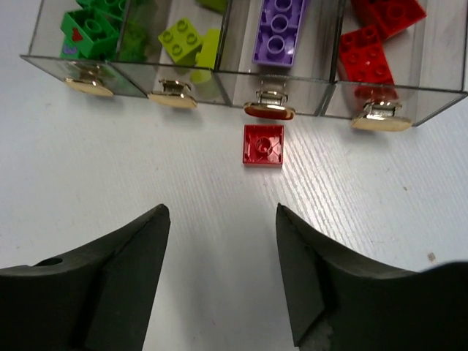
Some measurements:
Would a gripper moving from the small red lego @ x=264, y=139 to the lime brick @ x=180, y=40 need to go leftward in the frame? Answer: Yes.
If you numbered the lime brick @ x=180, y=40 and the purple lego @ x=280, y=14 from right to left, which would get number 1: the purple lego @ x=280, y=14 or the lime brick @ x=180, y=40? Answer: The purple lego.
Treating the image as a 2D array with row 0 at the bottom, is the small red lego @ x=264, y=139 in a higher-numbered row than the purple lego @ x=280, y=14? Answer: No.
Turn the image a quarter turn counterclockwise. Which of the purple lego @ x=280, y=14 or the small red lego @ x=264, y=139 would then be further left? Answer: The purple lego.
